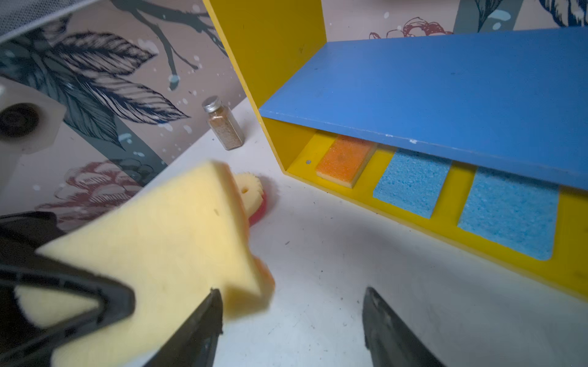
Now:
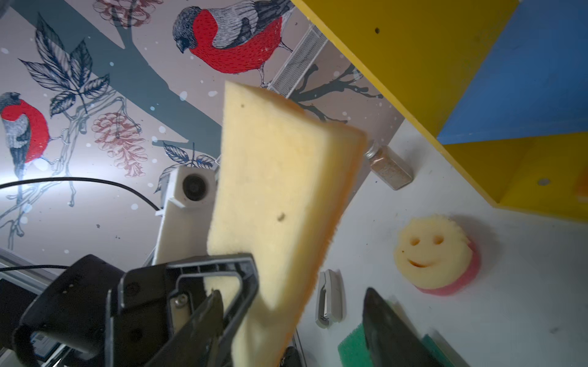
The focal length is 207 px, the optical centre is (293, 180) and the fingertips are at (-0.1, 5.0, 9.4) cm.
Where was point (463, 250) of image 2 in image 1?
[257, 198]
